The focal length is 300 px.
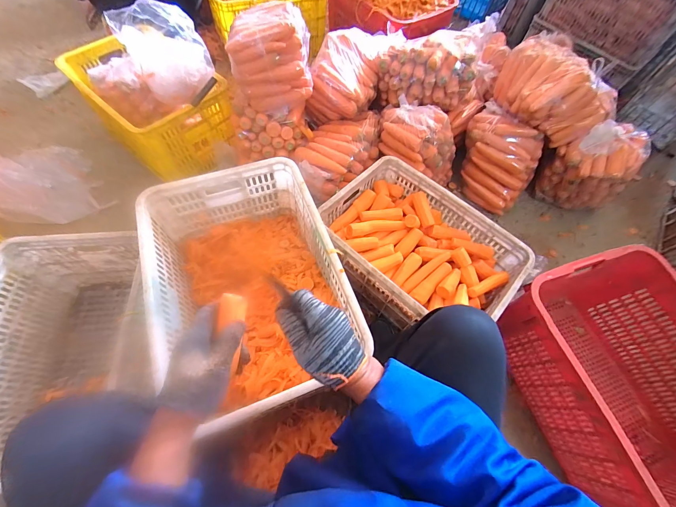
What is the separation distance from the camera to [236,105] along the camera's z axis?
1.098 metres

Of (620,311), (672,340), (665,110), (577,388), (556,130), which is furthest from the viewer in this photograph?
(665,110)

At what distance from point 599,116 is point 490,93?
0.393 metres

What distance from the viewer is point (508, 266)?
2.990 ft

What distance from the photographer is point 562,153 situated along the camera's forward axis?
3.833 feet

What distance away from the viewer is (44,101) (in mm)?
1382

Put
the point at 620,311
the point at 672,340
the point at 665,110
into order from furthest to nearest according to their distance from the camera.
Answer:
the point at 665,110, the point at 620,311, the point at 672,340

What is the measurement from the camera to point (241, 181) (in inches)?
33.95

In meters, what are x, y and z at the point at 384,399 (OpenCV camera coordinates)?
(0.056, 0.174, 0.355)

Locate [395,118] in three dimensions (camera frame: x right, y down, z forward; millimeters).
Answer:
(202, -479, 1049)

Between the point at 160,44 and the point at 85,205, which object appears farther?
the point at 85,205

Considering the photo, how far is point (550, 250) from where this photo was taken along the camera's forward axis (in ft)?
4.070

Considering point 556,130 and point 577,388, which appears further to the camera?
point 556,130

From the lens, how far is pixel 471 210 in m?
0.868

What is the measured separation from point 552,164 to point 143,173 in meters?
1.676

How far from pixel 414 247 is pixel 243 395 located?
2.072 feet

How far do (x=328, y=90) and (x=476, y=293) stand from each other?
81.4 cm

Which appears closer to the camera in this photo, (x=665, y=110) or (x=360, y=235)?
(x=360, y=235)

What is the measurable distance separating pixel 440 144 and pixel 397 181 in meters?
0.229

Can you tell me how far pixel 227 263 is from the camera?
3.206 feet

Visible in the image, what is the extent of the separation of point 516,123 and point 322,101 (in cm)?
72.9

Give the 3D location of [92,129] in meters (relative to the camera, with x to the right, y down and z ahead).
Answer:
(-1.058, -0.534, 1.278)

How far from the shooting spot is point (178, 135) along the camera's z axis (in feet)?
3.462
